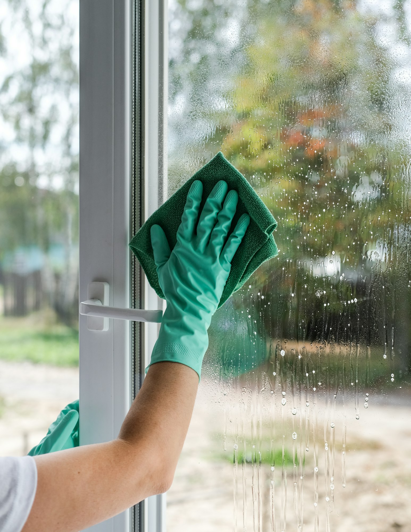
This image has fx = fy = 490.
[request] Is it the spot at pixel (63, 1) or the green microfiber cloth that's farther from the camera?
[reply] the spot at pixel (63, 1)
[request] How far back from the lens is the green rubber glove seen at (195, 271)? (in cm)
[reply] 69.5 cm
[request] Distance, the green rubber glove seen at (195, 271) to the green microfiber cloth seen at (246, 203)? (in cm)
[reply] 11.8 cm
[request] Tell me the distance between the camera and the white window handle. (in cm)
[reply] 74.3 cm
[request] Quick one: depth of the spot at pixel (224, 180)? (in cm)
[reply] 69.9 cm
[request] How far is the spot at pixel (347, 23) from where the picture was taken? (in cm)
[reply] 66.7 cm
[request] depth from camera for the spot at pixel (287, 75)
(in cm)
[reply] 69.6 cm
